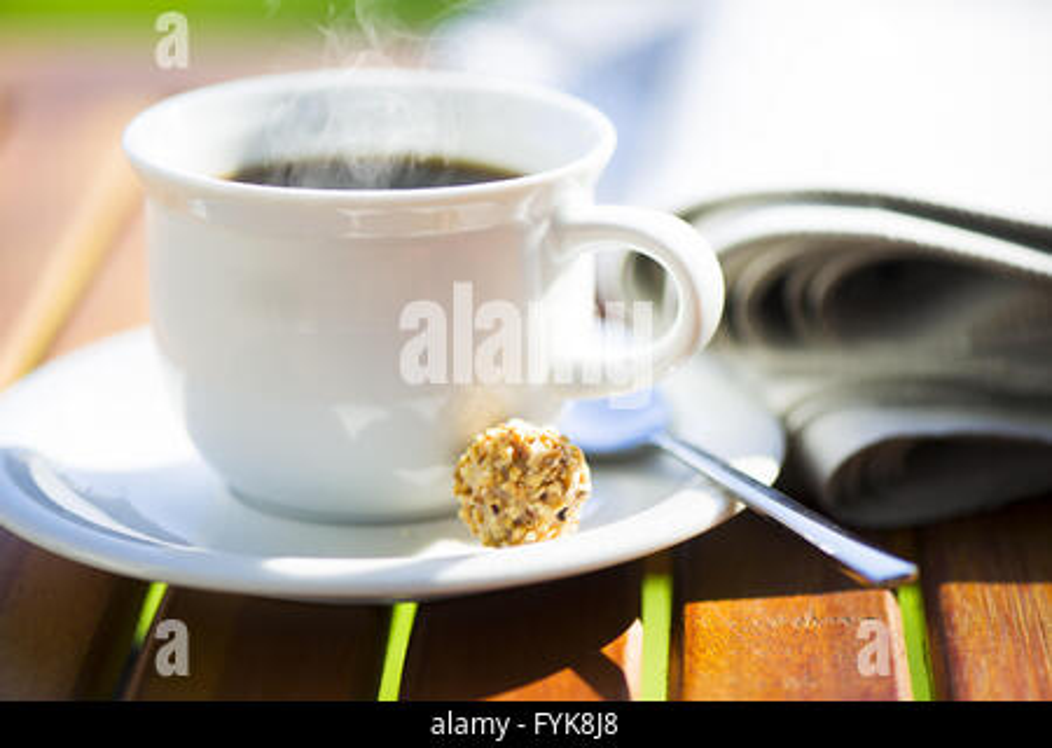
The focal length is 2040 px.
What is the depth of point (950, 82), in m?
0.465
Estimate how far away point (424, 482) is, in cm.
37.9
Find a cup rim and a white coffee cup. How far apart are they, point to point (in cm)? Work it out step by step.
Cup rim: at (370, 195), depth ≈ 35.1 cm
White coffee cup: at (368, 262), depth ≈ 35.8 cm
Gap in the image plane ≈ 1.1 cm
Depth gap = 35.8 - 35.1 = 0.7 cm
Total distance = √(gap in the image plane² + depth gap²) = √(1.1² + 0.7²) = 1.3 cm
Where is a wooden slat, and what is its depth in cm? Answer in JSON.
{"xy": [265, 650], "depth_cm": 34.8}
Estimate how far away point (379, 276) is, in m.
0.359
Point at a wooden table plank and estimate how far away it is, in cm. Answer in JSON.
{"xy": [531, 641], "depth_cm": 35.0}
